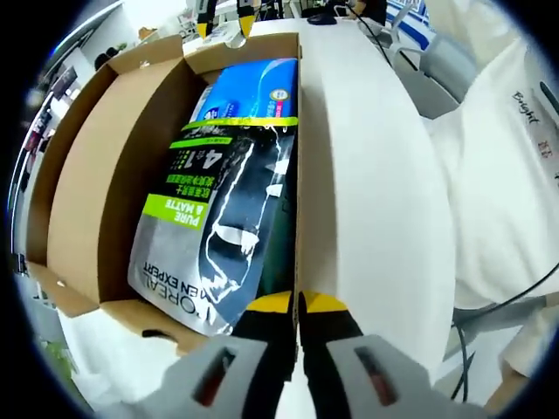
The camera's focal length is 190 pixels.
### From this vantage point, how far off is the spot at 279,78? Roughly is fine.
approximately 0.15 m

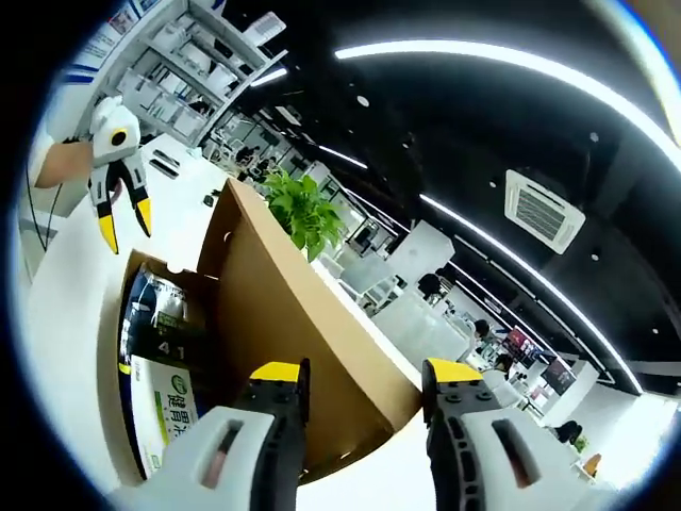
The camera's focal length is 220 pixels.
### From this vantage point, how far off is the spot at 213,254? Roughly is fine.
approximately 0.28 m

